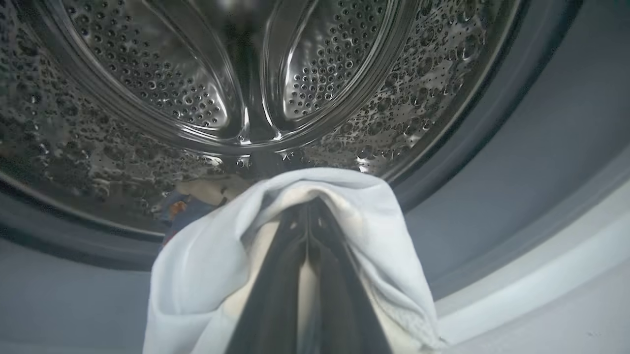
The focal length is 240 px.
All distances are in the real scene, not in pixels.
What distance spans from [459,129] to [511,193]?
4.9 centimetres

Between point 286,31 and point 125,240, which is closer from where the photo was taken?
point 125,240

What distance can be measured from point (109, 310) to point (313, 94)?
1.212 ft

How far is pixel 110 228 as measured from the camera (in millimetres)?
163

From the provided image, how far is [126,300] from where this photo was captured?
14.8 centimetres

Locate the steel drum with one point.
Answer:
[197, 99]

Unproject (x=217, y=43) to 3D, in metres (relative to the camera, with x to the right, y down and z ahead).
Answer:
(-0.138, -0.185, 0.347)

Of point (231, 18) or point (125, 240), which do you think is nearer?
point (125, 240)

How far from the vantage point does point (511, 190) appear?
0.461 ft

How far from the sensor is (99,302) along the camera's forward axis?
13.8 cm

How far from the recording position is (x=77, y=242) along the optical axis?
14.5cm

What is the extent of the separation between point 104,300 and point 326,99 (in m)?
0.378

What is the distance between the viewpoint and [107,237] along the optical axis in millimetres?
159

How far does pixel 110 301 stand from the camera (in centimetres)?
14.1

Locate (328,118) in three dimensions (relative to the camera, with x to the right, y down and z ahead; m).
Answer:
(0.028, -0.095, 0.439)

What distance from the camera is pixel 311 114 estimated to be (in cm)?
43.4

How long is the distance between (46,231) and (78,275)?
32 millimetres

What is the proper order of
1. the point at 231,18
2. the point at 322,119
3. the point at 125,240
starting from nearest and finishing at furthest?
the point at 125,240 → the point at 231,18 → the point at 322,119
